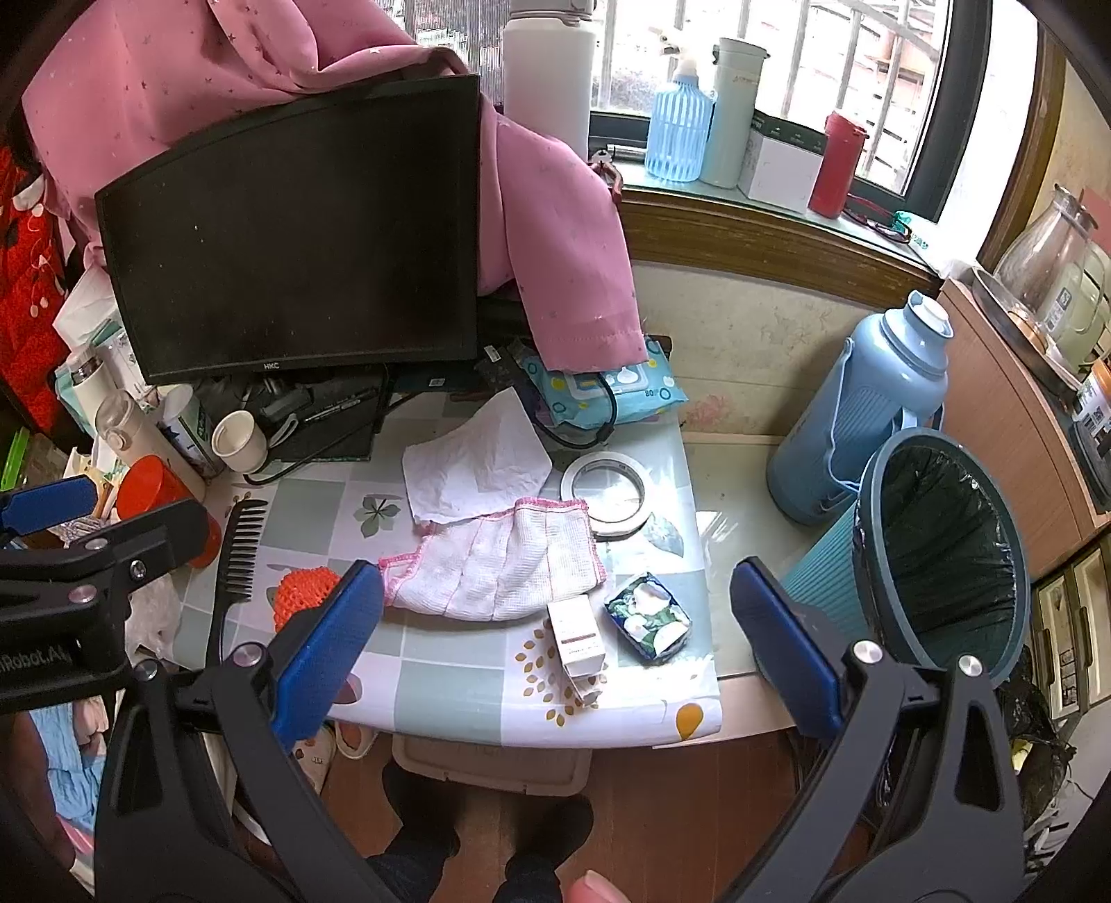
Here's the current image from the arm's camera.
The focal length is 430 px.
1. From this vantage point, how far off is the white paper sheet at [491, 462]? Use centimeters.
46.4 centimeters or so.
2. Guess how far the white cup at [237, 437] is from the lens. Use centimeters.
Roughly 44.1 centimeters from the viewpoint.
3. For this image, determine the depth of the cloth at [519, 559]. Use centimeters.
Depth: 38.0 centimeters.
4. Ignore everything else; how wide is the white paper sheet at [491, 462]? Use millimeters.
The white paper sheet at [491, 462]: about 158 millimeters.
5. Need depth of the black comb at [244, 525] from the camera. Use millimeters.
Maybe 418 millimeters.
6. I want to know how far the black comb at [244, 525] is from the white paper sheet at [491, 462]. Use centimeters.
32.6 centimeters or so.
